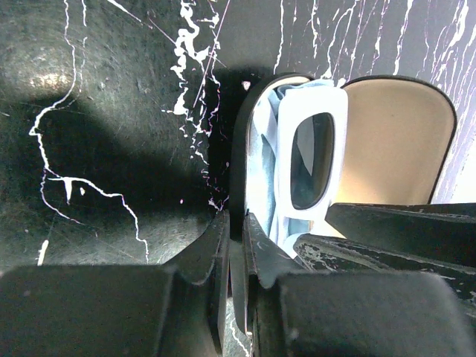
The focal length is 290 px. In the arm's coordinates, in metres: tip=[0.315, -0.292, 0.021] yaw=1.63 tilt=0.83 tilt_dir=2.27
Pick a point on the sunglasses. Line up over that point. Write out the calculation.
Sunglasses: at (338, 141)
Spot straight below the gripper: (221, 210)
Error right in the image ≈ 0.043 m
Error up in the image ≈ 0.039 m
Image right, in the arm's axes = (cos(yaw), sin(yaw)) = (cos(1.63), sin(1.63)) = (-0.059, 0.998)
Image up, in the arm's axes = (-sin(yaw), cos(yaw)) = (-0.998, -0.059)
Move = error right * image right + error up * image up = 0.043 * (-0.059, 0.998) + 0.039 * (-0.998, -0.059) = (-0.041, 0.041) m
New position = tip + move = (0.315, -0.292) + (-0.041, 0.041) = (0.274, -0.251) m
Length of the move = sqrt((-0.041)^2 + 0.041^2) = 0.058 m
Lined up already (within 0.02 m)? 0.058 >= 0.02, so no
